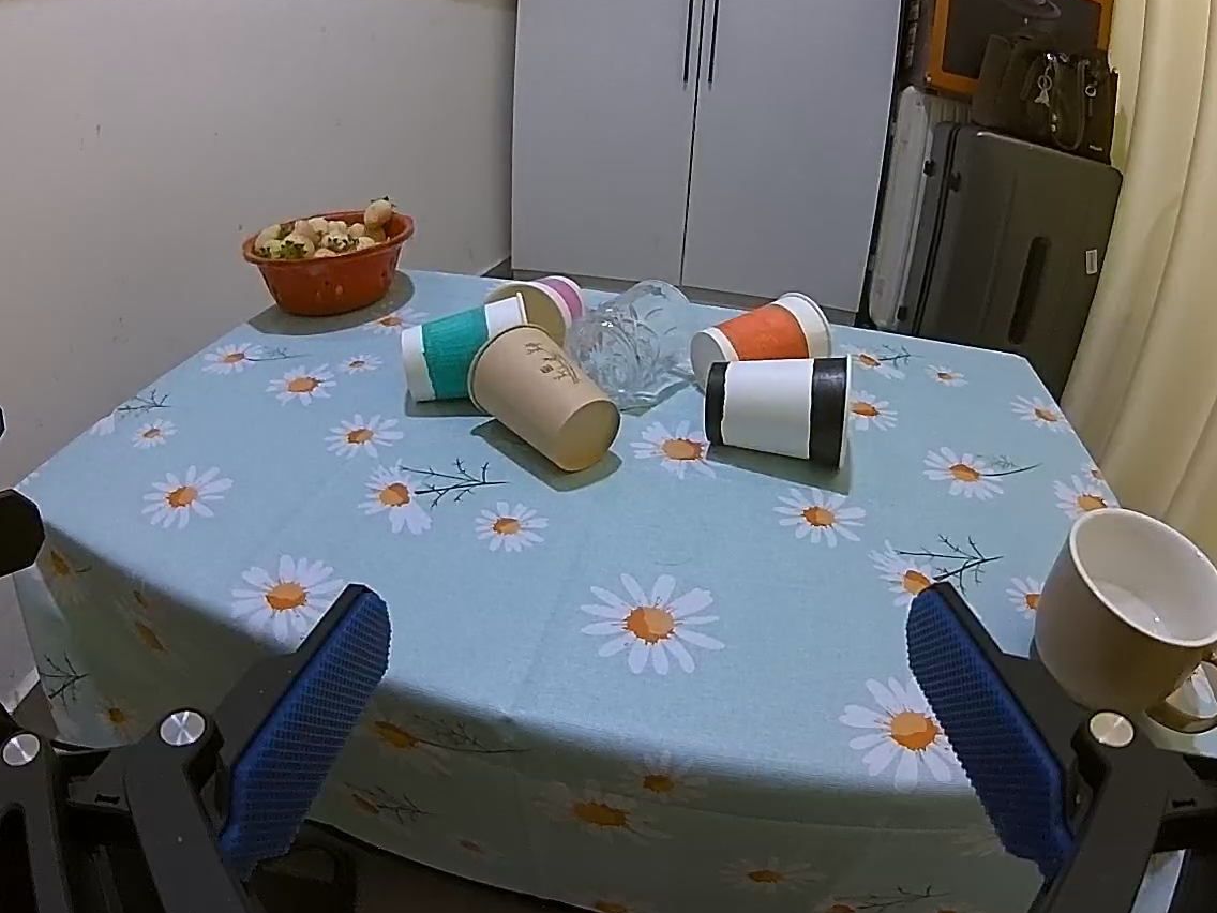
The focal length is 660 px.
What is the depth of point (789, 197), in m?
1.666
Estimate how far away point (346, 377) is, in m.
0.499
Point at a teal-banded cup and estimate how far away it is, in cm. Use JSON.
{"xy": [439, 352], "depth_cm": 44.3}
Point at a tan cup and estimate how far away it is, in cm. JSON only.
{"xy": [523, 380], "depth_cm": 40.1}
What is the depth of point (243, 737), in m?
0.067
